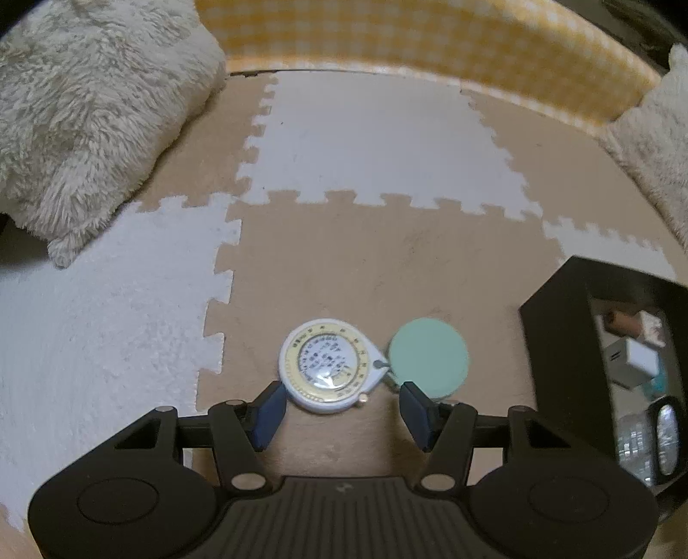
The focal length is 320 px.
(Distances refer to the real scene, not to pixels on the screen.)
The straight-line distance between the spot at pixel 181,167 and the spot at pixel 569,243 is 383 mm.
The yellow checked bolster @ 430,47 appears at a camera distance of 328 mm.
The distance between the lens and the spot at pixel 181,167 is 253 mm.
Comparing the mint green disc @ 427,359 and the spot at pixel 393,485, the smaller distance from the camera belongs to the spot at pixel 393,485.
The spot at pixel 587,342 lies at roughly 138 mm from the camera.
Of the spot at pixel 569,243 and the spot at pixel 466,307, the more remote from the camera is the spot at pixel 569,243.
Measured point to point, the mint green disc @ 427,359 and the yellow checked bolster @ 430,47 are 442 mm apart.
